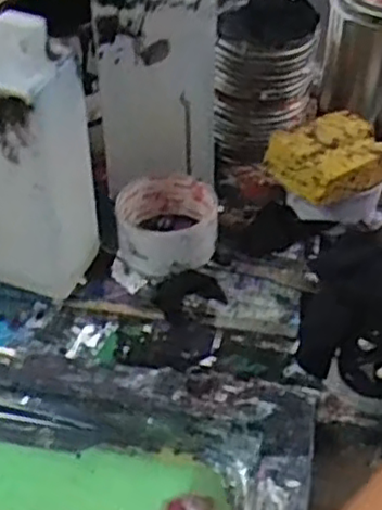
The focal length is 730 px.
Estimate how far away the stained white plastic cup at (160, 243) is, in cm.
60.1
